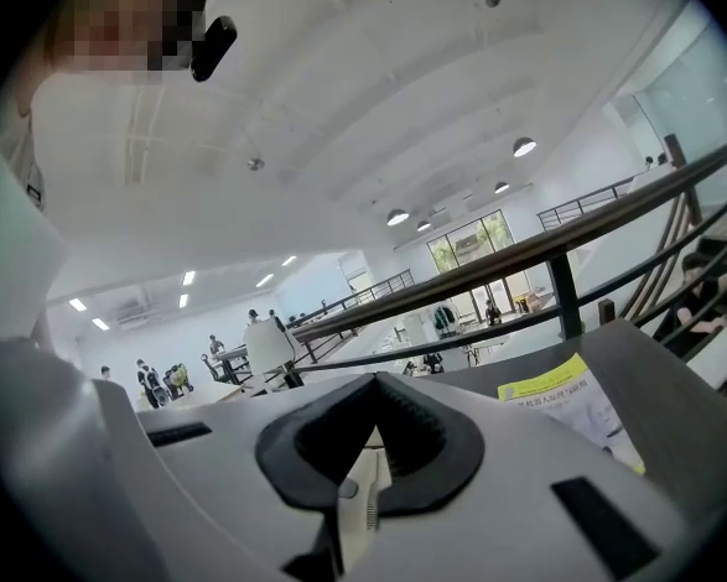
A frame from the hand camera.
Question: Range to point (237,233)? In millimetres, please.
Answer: The depth is 2698 mm.

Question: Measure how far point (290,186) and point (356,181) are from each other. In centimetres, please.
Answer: Around 152 cm, point to point.

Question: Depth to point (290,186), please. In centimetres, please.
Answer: Approximately 336 cm.

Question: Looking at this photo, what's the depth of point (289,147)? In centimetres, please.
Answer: It's 247 cm away.

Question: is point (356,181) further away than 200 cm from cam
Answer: yep

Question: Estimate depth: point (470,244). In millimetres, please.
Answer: 5565 mm, roughly.

